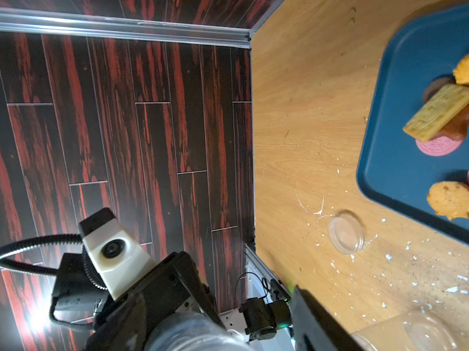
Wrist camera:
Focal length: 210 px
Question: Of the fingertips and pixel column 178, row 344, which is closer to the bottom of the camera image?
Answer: Pixel column 178, row 344.

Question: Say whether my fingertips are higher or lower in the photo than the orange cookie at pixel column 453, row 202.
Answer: Lower.

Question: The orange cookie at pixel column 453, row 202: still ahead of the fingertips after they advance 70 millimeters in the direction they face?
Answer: Yes.

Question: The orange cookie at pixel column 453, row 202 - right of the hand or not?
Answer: Yes.

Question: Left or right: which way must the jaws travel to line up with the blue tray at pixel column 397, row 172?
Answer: Right.

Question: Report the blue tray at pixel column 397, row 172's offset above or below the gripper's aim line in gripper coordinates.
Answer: 28 millimeters down.

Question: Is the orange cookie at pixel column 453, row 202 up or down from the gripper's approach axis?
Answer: Down.

